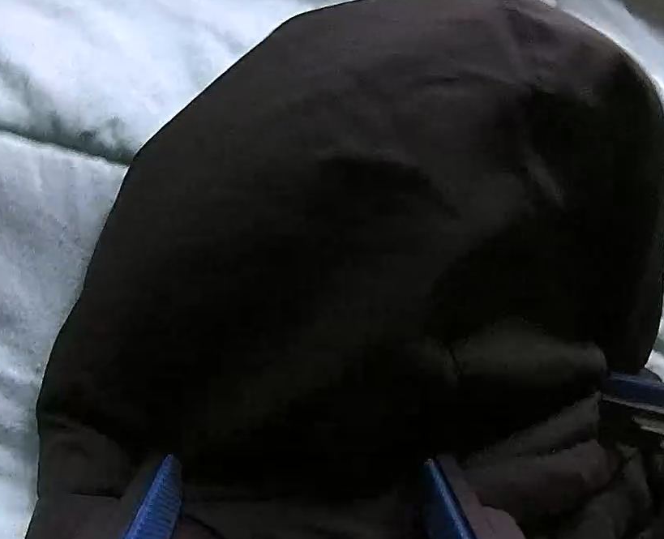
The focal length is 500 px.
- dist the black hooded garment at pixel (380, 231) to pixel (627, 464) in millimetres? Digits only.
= 147
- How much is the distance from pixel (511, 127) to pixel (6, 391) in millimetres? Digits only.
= 123
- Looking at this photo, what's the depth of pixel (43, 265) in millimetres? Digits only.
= 94
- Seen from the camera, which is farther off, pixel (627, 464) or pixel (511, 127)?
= pixel (627, 464)
